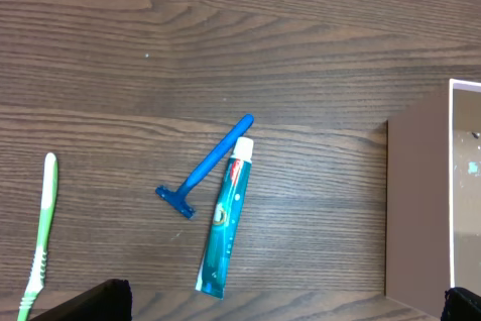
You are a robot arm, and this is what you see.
the green toothbrush depth along approach from the gripper tips	0.183 meters
the green toothbrush left/right from fingers	Left by 0.206 meters
